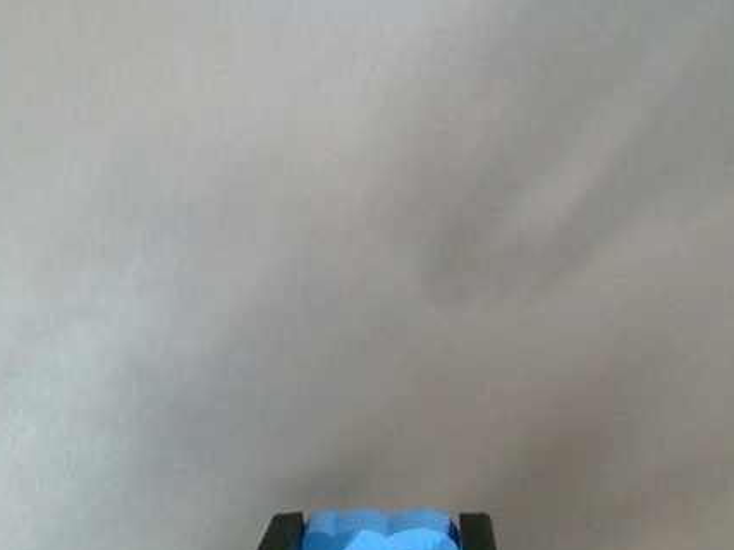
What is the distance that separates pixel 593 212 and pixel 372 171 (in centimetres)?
8.2

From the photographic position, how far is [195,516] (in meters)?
0.280

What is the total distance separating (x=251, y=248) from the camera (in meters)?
0.241

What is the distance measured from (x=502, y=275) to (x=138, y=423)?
0.152 meters

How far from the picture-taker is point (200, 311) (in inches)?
9.80

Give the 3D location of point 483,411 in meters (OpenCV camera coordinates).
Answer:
(0.047, 0.055, 0.264)

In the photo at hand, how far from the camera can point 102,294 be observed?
0.809 feet

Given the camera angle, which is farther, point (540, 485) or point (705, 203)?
point (540, 485)

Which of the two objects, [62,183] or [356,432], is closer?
[62,183]

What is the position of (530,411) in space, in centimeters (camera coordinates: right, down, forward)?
(6.7, 5.6, 26.5)

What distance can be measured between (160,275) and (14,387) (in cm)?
7.4

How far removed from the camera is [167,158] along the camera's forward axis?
9.07 inches

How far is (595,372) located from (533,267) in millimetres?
54

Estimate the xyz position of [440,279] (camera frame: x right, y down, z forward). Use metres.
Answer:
(0.028, 0.002, 0.245)

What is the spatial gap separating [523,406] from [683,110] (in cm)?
12.6

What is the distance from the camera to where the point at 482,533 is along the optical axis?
0.464 feet

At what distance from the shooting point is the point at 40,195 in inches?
9.22

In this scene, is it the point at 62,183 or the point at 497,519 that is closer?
the point at 62,183

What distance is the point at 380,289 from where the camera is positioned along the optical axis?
0.246 meters

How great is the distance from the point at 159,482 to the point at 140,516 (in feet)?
0.065

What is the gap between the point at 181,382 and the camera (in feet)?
0.849
